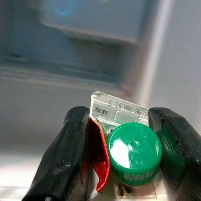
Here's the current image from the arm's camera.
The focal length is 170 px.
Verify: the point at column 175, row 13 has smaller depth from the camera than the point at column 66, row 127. No
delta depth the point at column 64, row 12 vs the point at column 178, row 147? 21.4 cm
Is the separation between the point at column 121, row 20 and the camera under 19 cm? No
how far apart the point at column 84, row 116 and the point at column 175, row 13 20.3 cm
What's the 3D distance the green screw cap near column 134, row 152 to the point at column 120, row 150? 0.6 cm
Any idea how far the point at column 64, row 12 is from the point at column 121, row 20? 9.5 cm
